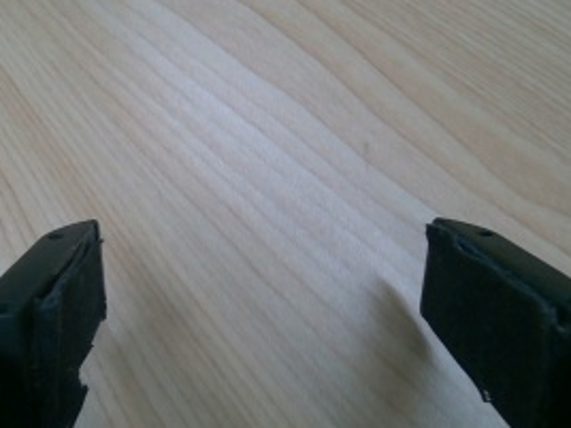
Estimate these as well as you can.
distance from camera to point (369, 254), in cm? 11.9 centimetres
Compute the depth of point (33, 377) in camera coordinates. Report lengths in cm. 5.9 centimetres
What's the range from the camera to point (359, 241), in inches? 4.7 inches
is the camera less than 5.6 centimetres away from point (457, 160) No
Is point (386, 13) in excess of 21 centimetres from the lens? No
